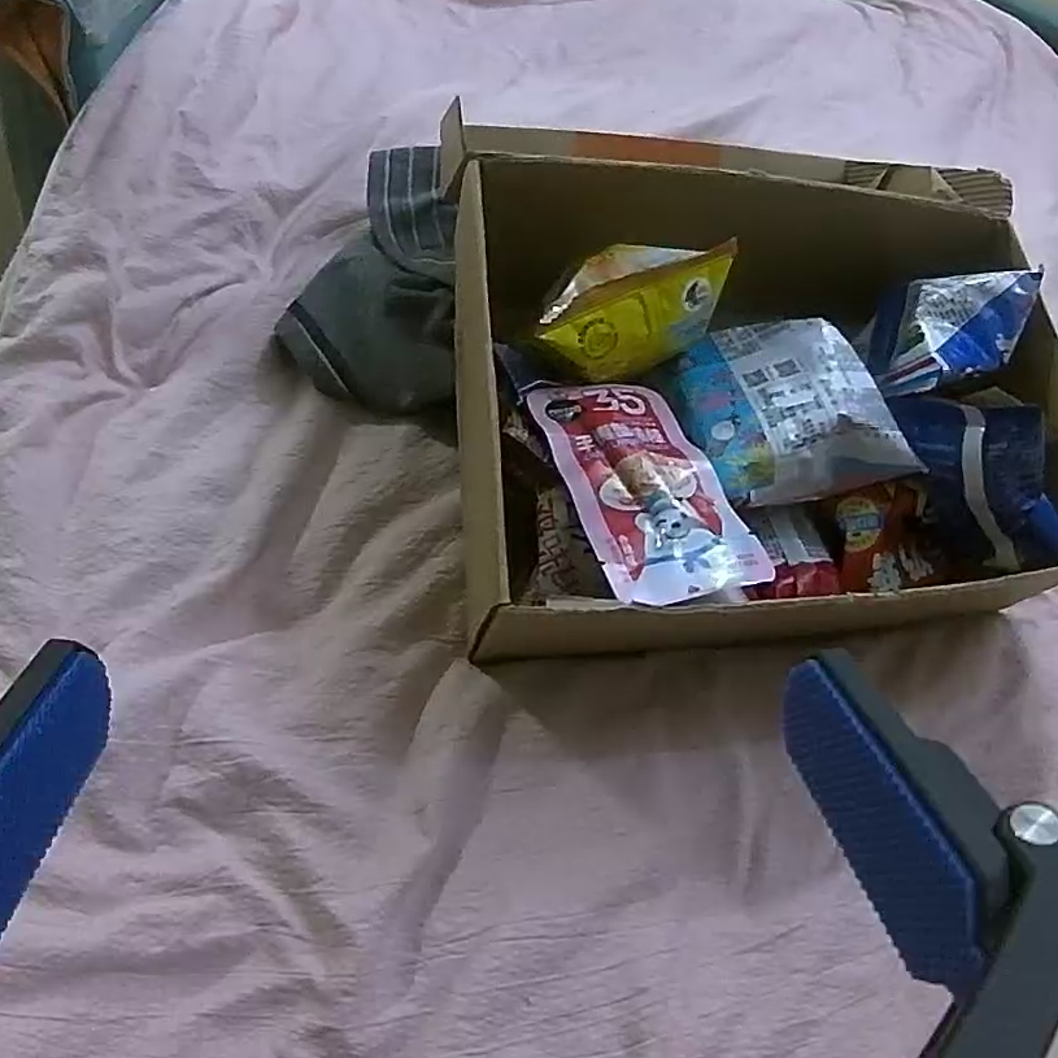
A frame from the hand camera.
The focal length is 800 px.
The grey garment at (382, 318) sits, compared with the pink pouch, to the left in the photo.
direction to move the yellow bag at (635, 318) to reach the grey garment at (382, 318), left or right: left
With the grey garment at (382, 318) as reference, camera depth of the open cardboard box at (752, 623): closer.
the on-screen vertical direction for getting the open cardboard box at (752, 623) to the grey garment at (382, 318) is up
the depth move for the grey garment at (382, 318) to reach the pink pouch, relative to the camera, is closer
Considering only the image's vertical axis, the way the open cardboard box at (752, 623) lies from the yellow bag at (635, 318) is down.
